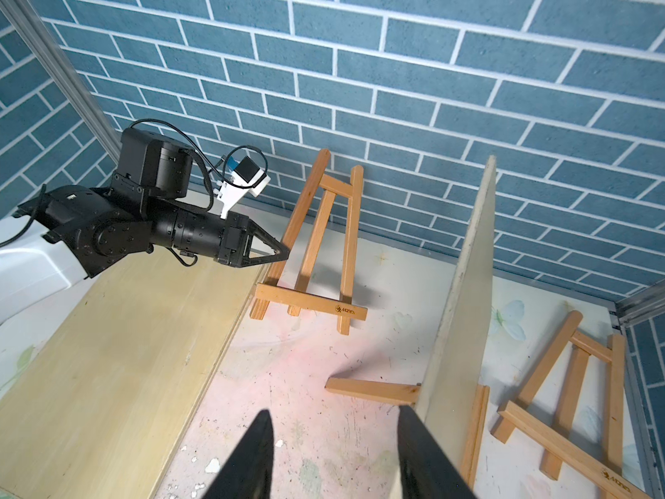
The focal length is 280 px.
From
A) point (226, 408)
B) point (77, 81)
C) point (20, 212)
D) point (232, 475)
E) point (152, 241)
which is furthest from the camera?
point (77, 81)

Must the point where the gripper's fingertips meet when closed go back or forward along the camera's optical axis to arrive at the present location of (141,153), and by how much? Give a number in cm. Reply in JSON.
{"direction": "forward", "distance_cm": 18.5}

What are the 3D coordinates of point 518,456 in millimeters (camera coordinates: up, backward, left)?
(-305, -438, -295)

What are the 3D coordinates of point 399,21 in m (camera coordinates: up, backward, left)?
(0.267, -0.363, -0.084)

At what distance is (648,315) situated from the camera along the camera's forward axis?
550 mm

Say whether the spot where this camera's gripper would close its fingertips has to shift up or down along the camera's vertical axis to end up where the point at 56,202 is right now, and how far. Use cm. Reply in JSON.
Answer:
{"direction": "up", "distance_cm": 9.2}

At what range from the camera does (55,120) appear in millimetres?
547

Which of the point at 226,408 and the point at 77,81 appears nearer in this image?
the point at 226,408

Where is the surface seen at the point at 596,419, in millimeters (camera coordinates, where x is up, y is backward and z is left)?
(-267, -469, -445)

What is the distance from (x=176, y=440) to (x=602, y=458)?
65.8 centimetres

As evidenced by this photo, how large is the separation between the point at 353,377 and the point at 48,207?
1.493 ft

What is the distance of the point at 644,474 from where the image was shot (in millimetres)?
454

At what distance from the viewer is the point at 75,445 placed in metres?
0.413

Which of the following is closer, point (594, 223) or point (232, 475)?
point (232, 475)

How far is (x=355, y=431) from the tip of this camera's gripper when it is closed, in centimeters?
42.1

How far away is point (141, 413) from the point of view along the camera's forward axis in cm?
43.8

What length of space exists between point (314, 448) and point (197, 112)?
2.010 ft

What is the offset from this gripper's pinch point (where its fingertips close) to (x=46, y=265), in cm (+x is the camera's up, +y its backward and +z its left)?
(4.1, -13.4, 23.7)

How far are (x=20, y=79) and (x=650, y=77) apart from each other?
0.911 meters

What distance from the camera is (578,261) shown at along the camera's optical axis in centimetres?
52.3

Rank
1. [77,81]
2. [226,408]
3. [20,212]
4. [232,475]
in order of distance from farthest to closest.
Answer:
[77,81] → [226,408] → [20,212] → [232,475]

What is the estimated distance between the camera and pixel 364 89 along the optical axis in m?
0.443

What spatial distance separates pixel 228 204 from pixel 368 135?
10.50 inches

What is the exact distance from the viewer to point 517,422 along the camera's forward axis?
0.429 meters

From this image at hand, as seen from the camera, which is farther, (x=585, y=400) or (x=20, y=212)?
(x=585, y=400)

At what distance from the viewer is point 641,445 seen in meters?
0.495

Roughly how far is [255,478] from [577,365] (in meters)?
0.643
